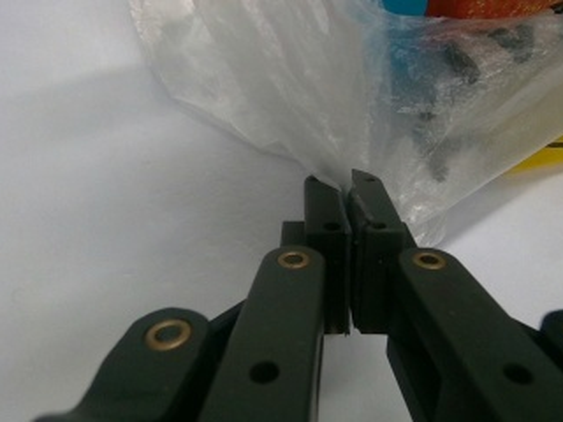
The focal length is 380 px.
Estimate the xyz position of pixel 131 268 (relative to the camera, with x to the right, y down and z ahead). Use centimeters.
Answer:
(-4.4, 1.7, 11.6)

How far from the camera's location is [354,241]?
8.6cm

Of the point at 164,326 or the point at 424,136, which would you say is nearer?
the point at 164,326

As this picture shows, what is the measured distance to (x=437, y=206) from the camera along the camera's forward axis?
4.60 inches

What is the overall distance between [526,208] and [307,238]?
102mm

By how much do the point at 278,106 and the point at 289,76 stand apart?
1.0 centimetres

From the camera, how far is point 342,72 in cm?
12.0

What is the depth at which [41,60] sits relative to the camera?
0.502 ft

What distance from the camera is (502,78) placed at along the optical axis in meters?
0.124

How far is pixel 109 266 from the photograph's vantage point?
0.381 feet

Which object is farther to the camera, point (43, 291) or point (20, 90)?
point (20, 90)

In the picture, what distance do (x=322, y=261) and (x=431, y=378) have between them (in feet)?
0.094

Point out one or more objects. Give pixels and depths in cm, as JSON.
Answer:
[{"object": "plastic bag", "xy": [291, 80], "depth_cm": 12.4}]

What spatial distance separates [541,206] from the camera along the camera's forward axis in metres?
0.137

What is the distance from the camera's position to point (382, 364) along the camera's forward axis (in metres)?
0.107

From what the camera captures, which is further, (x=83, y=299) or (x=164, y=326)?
(x=83, y=299)

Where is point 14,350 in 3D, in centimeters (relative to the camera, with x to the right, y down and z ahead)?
(-6.9, 3.6, 10.4)

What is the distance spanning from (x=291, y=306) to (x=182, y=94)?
0.107 metres
